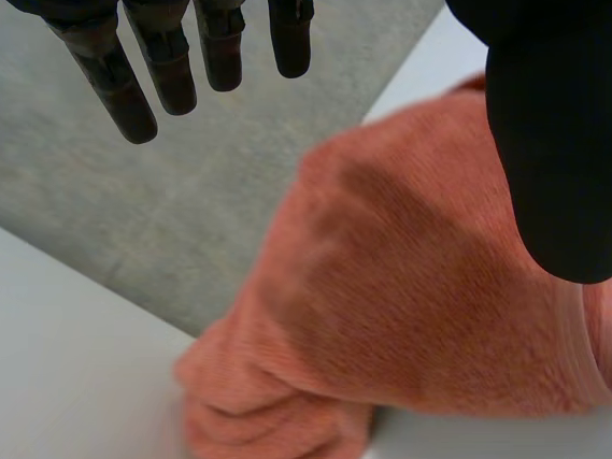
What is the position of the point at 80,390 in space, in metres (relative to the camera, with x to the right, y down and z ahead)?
(-0.155, 0.110, 0.284)

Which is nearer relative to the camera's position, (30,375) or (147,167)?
(30,375)

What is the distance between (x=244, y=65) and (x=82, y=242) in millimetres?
268

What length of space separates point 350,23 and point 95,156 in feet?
1.091

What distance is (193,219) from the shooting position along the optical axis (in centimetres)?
49.0

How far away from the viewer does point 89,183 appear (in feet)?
1.488

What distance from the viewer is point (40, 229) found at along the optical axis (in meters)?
0.446

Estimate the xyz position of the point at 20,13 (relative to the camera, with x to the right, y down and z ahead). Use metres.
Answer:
(-0.281, -0.213, 0.415)

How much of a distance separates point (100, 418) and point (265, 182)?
1.018ft

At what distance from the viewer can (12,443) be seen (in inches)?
8.46

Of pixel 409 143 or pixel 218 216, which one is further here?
pixel 218 216

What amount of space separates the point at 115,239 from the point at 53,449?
0.277m

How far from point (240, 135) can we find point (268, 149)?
1.43 inches

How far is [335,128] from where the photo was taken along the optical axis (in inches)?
20.60

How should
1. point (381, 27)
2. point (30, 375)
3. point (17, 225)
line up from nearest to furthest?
point (30, 375), point (17, 225), point (381, 27)

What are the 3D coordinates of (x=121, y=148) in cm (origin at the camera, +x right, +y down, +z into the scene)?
(-20.1, -8.8, 45.8)

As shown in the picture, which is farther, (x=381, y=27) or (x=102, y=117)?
(x=381, y=27)

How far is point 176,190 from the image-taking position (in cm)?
48.1

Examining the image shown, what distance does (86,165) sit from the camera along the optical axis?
1.476ft

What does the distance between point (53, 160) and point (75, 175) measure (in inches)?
1.02

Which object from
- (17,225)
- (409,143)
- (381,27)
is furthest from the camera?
(381,27)

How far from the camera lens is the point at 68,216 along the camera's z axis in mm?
452

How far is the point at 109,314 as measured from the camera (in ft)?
1.347
